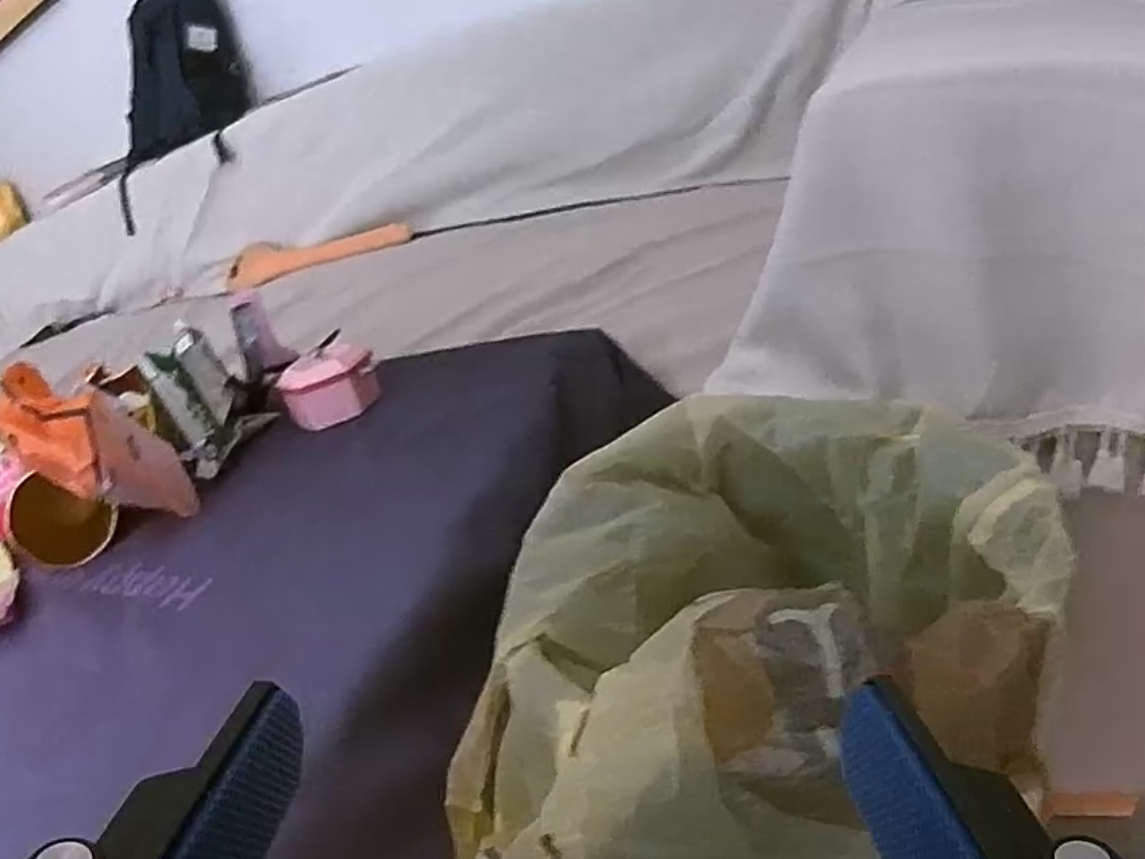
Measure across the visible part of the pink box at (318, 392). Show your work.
Real size ≈ 6.8 cm
Opposite edges: (285, 407), (376, 366)
Size in pixels = sqrt((376 - 285)^2 + (407 - 366)^2) = 100 px
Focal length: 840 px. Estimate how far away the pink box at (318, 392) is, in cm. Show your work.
Depth = focal length * real size / size in pixels = 840 * 6.8 / 100 = 57.1 cm
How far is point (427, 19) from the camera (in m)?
1.272
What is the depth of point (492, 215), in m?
1.130
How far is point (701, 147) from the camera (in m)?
0.983
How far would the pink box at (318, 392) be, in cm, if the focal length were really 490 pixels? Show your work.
Depth = focal length * real size / size in pixels = 490 * 6.8 / 100 = 33.3 cm
